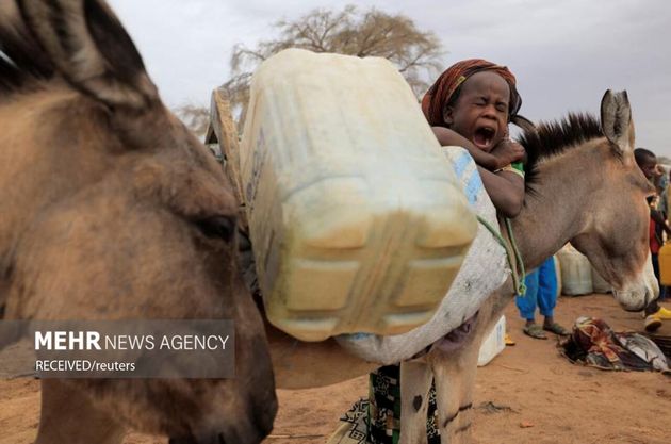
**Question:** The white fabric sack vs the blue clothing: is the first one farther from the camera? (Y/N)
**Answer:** N.

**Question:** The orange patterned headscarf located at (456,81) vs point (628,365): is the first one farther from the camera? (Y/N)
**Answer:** N.

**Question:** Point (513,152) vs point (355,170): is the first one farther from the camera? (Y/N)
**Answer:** Y.

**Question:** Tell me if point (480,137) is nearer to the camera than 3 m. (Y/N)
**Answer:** Y.

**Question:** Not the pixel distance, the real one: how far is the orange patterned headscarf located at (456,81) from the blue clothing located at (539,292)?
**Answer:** ~2.60 m

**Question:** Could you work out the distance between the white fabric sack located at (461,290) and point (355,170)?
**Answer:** Best guess: 0.45 m.

